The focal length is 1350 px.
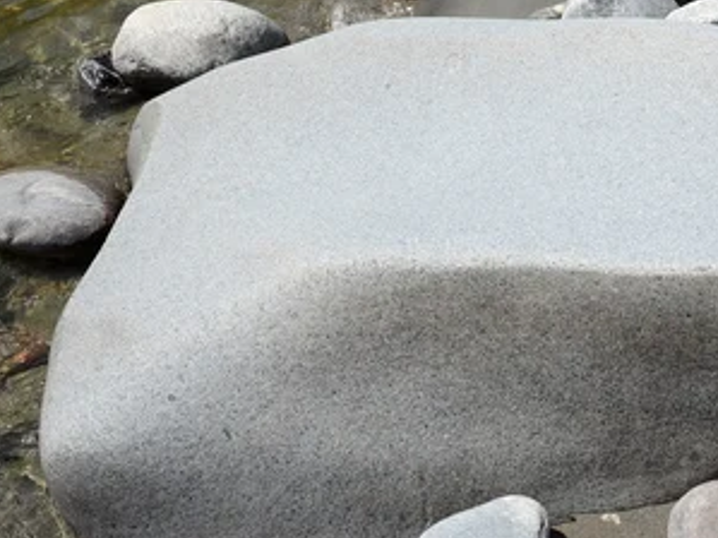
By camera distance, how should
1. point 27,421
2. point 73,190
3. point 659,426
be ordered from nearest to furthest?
point 659,426 < point 27,421 < point 73,190

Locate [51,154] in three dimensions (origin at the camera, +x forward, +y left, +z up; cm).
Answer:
(527, 118, 44)

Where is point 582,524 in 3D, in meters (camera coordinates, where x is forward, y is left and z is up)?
(3.20, -0.53, -0.60)

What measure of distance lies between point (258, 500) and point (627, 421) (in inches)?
34.7

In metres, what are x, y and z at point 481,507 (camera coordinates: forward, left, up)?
(3.09, -0.28, -0.54)

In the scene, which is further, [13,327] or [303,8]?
[303,8]

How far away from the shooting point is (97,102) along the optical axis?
18.5ft

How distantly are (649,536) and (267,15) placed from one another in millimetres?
3760

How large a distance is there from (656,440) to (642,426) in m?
0.05

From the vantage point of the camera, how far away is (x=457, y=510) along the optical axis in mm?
3220

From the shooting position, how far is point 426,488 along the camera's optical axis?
10.5 feet

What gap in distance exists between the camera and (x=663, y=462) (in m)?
3.18

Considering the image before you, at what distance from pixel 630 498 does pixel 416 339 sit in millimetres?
638

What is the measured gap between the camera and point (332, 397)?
3180mm

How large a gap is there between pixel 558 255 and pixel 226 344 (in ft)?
2.65

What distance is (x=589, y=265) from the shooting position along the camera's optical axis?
120 inches

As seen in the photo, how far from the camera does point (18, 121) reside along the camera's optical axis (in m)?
5.55

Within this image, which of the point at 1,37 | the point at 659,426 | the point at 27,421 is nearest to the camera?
the point at 659,426

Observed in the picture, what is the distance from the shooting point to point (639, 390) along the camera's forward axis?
3123 mm

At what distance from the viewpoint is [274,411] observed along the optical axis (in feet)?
10.4

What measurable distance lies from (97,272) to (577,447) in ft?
4.46
